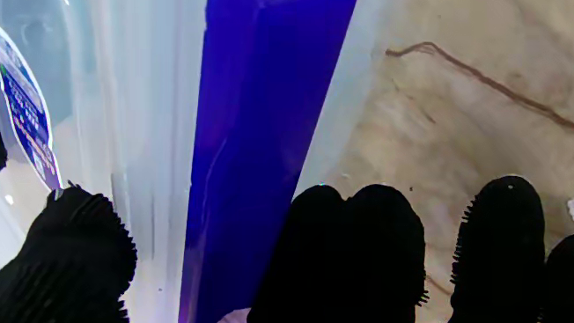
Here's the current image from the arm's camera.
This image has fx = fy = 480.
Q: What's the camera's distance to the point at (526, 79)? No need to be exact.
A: ~0.11 m
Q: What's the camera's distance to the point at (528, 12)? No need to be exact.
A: ~0.11 m
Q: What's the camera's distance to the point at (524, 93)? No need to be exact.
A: ~0.11 m
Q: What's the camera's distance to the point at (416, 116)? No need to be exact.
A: ~0.14 m
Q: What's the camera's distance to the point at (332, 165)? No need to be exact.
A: ~0.17 m
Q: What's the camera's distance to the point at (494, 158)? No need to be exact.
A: ~0.12 m
